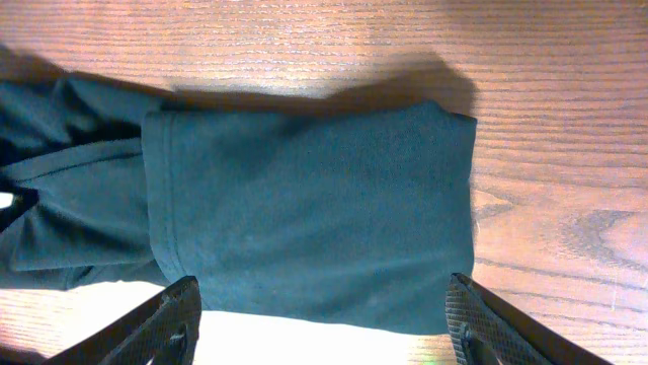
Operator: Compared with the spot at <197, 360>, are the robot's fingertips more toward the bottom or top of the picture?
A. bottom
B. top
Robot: B.
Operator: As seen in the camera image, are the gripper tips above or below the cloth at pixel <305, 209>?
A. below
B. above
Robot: A.
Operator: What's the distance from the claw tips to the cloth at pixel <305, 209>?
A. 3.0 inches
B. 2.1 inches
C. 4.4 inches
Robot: C.
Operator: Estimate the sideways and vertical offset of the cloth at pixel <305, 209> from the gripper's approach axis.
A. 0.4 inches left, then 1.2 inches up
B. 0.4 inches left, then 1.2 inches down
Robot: B.
